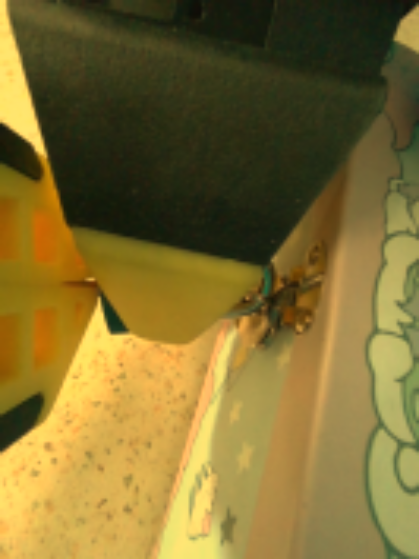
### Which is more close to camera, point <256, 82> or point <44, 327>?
point <256, 82>

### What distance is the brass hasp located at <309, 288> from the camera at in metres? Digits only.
0.075

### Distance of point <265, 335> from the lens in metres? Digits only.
0.090

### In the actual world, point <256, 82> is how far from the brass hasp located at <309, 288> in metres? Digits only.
0.043

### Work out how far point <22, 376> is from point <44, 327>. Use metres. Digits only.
0.016

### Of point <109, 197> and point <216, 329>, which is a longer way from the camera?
point <216, 329>

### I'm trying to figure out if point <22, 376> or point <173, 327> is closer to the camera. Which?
point <22, 376>

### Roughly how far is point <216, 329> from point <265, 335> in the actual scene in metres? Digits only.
0.072

